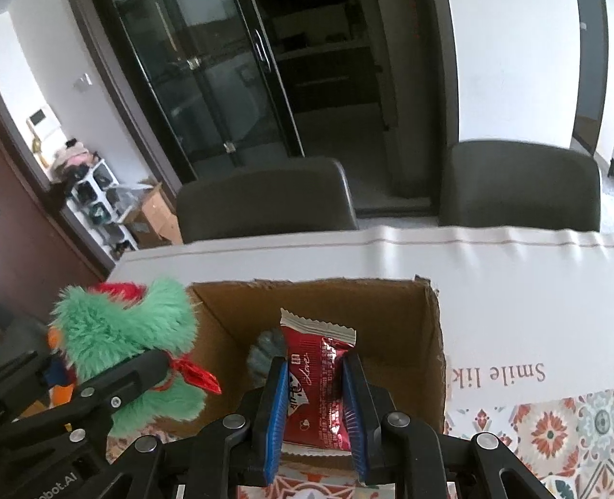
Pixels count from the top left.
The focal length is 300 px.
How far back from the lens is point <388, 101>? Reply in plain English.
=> Point <388, 101> has a depth from the camera of 128cm.
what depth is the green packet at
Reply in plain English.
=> I can't answer that: there isn't a green packet in the photo.
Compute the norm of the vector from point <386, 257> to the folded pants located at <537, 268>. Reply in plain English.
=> I can't spot any folded pants.
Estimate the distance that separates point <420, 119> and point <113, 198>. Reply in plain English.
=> Measured point to point, point <420, 119> and point <113, 198> are 173cm apart.
